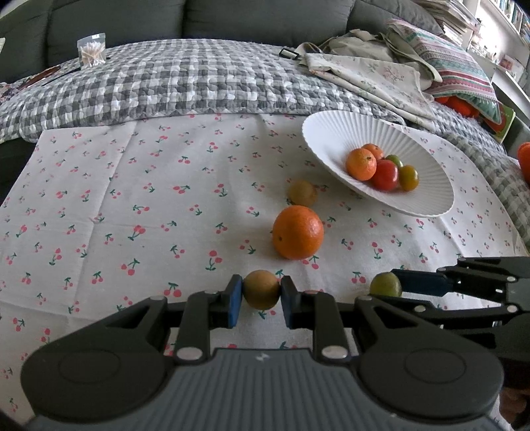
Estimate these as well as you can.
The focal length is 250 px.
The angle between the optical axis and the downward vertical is 41°.
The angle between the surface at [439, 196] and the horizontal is 29°.
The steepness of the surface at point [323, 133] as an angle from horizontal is 27°.
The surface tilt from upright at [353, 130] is 63°.
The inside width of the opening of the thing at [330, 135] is 0.204 m.
